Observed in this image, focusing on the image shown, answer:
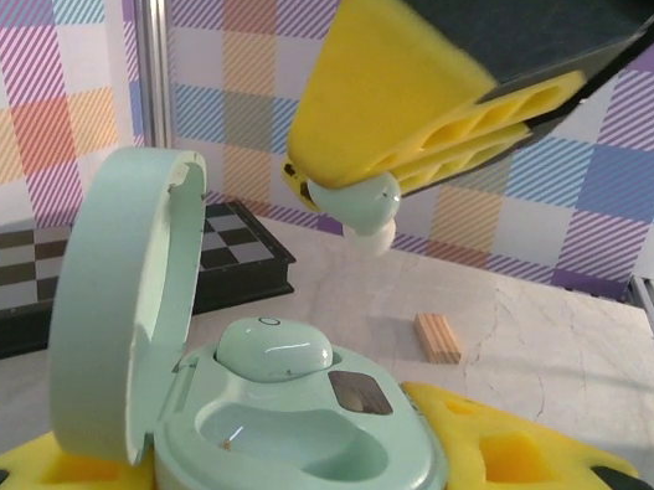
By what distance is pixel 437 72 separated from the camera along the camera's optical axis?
0.09 metres

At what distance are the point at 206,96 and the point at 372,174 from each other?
73.8 centimetres

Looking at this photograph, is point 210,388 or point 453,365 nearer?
point 210,388

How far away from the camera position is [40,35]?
0.57 metres

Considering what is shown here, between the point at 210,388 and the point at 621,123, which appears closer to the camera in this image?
the point at 210,388

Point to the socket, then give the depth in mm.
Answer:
(276, 437), 65 mm

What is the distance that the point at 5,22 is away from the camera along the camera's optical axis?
1.726ft

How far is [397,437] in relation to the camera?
0.06 m

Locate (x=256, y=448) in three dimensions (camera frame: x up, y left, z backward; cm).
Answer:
(-2.7, 0.9, -6.4)

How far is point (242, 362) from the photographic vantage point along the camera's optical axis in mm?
81

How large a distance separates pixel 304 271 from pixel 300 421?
0.54 m

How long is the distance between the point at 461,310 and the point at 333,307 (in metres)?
0.14

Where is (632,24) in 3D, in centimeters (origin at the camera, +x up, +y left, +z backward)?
(4.0, -5.5, -9.0)

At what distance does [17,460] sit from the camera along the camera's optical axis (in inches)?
2.36

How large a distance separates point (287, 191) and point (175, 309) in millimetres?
708

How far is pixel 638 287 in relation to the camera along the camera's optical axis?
2.093ft

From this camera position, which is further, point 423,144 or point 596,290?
point 596,290

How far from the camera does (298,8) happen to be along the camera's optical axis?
66.7 cm
